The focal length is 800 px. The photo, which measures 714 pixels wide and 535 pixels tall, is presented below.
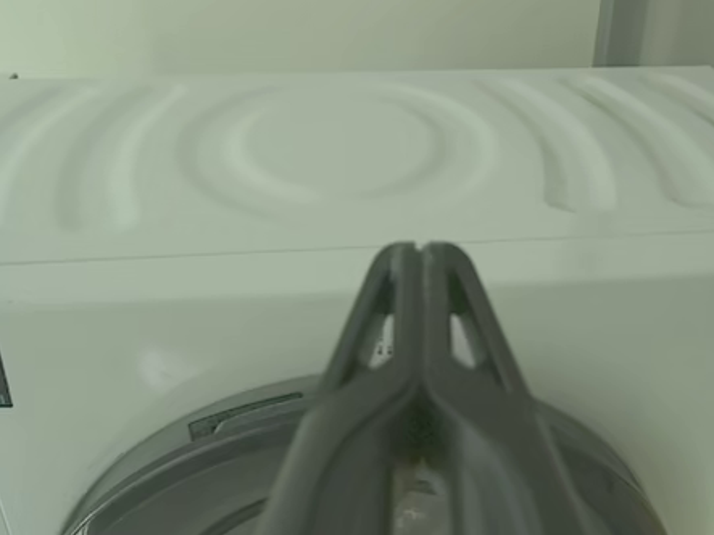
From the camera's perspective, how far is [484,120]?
2.501 ft

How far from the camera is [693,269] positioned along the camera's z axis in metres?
0.51

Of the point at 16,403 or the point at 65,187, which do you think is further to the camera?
the point at 65,187

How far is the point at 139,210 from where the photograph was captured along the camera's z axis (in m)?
0.57

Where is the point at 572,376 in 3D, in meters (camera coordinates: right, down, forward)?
(0.146, 0.073, 0.533)

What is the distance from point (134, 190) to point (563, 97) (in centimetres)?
46.8

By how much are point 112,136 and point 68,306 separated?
10.53 inches

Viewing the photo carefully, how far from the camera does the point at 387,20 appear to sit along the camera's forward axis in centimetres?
104.5

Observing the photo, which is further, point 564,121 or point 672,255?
point 564,121

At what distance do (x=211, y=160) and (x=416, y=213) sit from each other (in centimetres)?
19.0

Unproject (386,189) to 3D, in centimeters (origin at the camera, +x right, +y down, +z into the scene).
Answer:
(2.2, -6.1, 60.7)

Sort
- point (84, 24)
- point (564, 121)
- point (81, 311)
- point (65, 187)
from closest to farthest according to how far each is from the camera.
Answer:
point (81, 311), point (65, 187), point (564, 121), point (84, 24)

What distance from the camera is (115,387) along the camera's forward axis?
512 millimetres

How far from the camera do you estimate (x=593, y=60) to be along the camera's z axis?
1093mm

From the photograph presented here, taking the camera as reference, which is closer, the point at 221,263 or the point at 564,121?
the point at 221,263

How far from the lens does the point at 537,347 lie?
51.9 centimetres

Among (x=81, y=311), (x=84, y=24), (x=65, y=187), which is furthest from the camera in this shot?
(x=84, y=24)

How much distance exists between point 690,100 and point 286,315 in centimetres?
56.9

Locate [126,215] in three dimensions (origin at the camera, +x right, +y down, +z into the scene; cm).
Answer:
(-16.2, -3.8, 56.5)

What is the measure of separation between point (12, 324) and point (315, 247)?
0.19m

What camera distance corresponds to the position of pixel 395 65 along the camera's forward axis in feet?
3.52

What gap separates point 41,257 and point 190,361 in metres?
0.12

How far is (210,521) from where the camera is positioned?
22.42 inches
